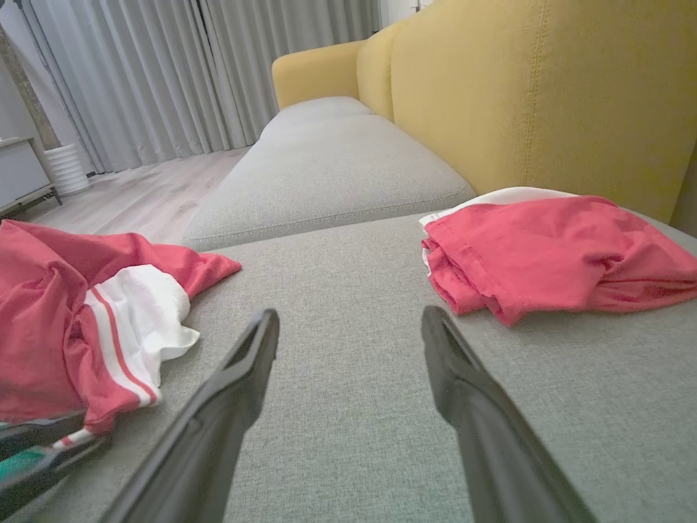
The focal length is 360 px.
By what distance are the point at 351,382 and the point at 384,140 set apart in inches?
32.77

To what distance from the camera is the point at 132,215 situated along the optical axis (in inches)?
80.86

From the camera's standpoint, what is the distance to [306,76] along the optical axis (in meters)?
2.594

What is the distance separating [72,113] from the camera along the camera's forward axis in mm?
3324

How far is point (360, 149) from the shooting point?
867 millimetres

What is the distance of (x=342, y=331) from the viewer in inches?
10.07

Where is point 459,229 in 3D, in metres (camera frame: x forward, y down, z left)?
(0.304, -0.026, -0.093)

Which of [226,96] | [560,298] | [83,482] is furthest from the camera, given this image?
[226,96]

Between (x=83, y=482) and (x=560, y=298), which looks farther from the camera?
(x=560, y=298)

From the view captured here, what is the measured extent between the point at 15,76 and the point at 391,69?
9.424 feet

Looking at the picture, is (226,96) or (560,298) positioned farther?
(226,96)

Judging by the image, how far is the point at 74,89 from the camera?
3.250 m

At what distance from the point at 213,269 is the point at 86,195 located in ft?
10.279

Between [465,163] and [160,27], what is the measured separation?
3521 mm

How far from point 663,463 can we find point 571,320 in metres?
0.101

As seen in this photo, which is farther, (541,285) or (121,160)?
(121,160)

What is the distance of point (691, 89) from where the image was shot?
0.512m

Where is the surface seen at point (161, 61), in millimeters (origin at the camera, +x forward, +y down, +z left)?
(3226, -1760, 1648)

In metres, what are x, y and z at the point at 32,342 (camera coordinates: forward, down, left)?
(0.203, 0.048, 0.189)

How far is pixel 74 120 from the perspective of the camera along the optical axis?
3353 mm

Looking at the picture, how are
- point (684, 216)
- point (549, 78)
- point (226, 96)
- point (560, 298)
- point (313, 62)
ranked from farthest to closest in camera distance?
point (226, 96) → point (313, 62) → point (684, 216) → point (549, 78) → point (560, 298)

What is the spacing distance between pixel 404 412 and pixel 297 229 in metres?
0.466

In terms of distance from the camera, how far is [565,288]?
22.9 centimetres
